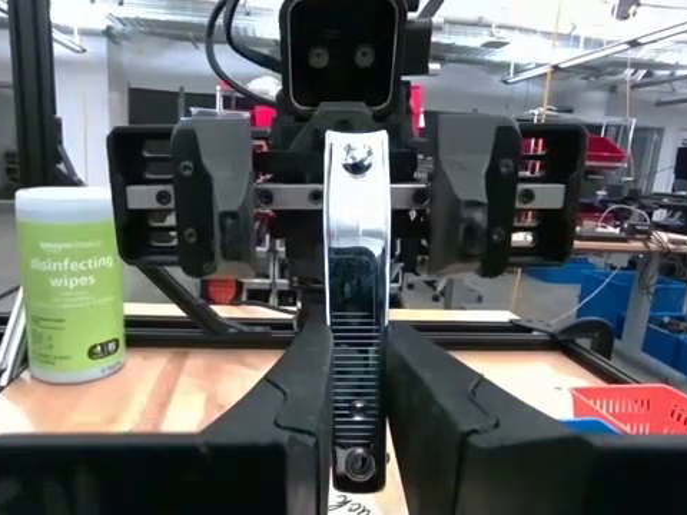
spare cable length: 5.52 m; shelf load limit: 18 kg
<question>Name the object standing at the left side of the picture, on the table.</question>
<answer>It is a container of disinfecting wipes with a green label.</answer>
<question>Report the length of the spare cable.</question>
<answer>The spare cable is 5.52 m long.</answer>
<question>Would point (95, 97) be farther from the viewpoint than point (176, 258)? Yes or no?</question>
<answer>Yes.</answer>
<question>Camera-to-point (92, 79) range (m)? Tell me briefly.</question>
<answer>About 4.76m from the camera.</answer>
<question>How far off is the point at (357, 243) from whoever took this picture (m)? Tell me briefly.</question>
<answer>0.10m from the camera.</answer>
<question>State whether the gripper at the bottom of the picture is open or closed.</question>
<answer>The gripper is closed around a black and silver object.</answer>
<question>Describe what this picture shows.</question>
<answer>A robot gripper holds a shiny silver and black object upright in front of another piece of black robotic equipment, with a wooden table, a container of disinfecting wipes, a red basket and a cluttered workshop behind it.</answer>
